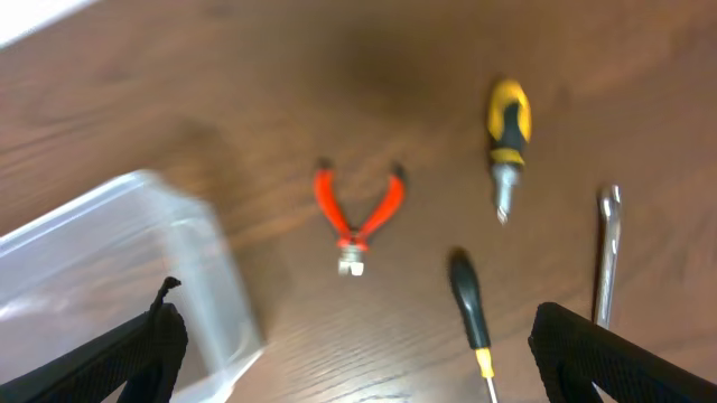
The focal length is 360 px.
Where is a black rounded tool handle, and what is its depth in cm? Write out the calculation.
Pixel: (464, 280)
Opposite edges: (456, 251), (480, 347)
Apparent size = sqrt((480 - 456)^2 + (347 - 251)^2) = 99 px
Actual size: about 8.2 cm
Distance from the camera = focal length * actual size / apparent size = 360 * 8.2 / 99 = 29.8 cm
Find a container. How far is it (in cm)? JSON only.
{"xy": [87, 261], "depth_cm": 36.8}
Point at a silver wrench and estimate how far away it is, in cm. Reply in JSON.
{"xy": [611, 203], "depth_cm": 30.9}
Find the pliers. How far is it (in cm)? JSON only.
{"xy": [352, 236], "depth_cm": 33.6}
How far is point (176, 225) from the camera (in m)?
0.360
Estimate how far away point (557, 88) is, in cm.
32.5
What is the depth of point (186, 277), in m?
0.352
